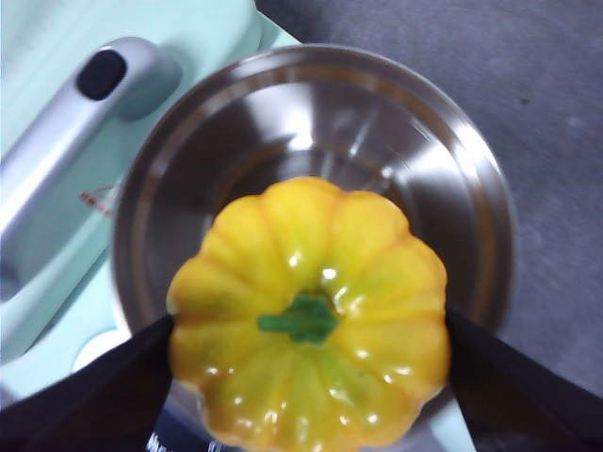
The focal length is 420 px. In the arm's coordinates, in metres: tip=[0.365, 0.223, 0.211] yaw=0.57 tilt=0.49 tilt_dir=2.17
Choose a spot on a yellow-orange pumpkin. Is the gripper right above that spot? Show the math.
Yellow-orange pumpkin: at (310, 312)
Spot straight below the gripper: (312, 326)
Offset right in the picture ≈ -0.001 m
Offset up in the picture ≈ 0.006 m
Picture right, in the arm's axes = (cos(yaw), sin(yaw)) = (cos(0.57), sin(0.57)) = (0.842, 0.540)
Picture up, in the arm's axes = (-sin(yaw), cos(yaw)) = (-0.540, 0.842)
Move = offset right · picture right + offset up · picture up = -0.001 · (0.842, 0.540) + 0.006 · (-0.540, 0.842) = (-0.004, 0.005) m
Goal = tip + move = (0.365, 0.223) + (-0.004, 0.005) = (0.361, 0.228) m
Length of the move = √((-0.004)² + 0.005²) = 0.006 m
Lined up (within 0.02 m)? 0.006 < 0.02, so yes
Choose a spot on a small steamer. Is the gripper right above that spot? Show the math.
Small steamer: at (311, 169)
Spot straight below the gripper: (312, 326)
Offset right in the picture ≈ -0.001 m
Offset up in the picture ≈ 0.065 m
Picture right, in the arm's axes = (cos(yaw), sin(yaw)) = (cos(0.57), sin(0.57)) = (0.842, 0.540)
Picture up, in the arm's axes = (-sin(yaw), cos(yaw)) = (-0.540, 0.842)
Move = offset right · picture right + offset up · picture up = -0.001 · (0.842, 0.540) + 0.065 · (-0.540, 0.842) = (-0.036, 0.054) m
Goal = tip + move = (0.365, 0.223) + (-0.036, 0.054) = (0.329, 0.277) m
Length of the move = √((-0.036)² + 0.054²) = 0.065 m
Lined up (within 0.02 m)? 0.065 ≥ 0.02, so no
